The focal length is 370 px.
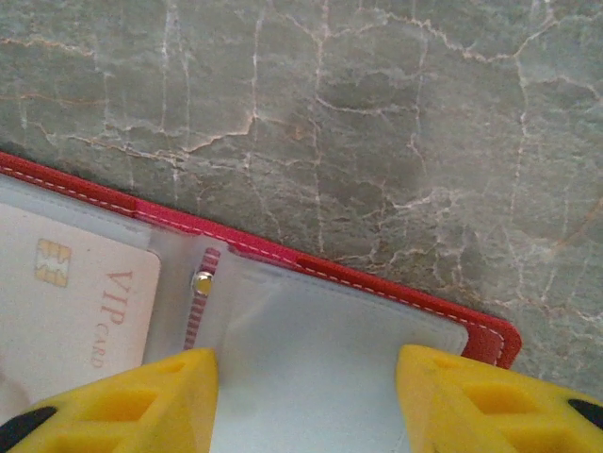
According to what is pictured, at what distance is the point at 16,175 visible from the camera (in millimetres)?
98

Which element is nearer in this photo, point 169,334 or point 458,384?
point 458,384

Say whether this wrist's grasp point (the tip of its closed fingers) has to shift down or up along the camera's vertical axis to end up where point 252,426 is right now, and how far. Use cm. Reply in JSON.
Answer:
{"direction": "down", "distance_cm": 2.1}

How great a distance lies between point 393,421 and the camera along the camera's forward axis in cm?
9.8

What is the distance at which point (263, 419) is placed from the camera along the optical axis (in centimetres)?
10.2

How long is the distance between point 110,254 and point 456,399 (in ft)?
0.285

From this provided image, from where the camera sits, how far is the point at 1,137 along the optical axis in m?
0.096

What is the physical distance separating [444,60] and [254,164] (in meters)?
0.048

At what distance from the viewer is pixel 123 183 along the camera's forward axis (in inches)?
3.73

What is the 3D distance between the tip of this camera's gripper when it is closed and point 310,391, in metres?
0.011

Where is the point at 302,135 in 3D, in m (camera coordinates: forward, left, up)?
(0.086, 0.001, 0.020)

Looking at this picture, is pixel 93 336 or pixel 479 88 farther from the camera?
pixel 93 336

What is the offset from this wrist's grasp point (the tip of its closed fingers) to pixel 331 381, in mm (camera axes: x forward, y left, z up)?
(4, -6, -7)

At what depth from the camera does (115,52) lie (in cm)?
8.7

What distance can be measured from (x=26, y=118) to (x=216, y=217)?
5.5cm

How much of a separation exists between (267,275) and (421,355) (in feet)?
0.134

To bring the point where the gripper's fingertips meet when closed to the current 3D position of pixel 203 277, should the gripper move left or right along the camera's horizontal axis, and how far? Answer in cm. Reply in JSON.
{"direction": "left", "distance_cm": 2.7}

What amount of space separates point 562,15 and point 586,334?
7.2 cm

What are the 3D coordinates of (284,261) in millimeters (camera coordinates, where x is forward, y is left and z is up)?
(94, 5, -10)

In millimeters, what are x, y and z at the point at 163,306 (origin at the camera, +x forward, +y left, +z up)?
(98, 38, -22)

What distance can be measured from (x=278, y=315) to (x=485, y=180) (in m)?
0.059

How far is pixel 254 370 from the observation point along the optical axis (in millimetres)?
99

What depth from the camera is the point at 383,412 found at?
98mm

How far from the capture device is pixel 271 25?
80mm
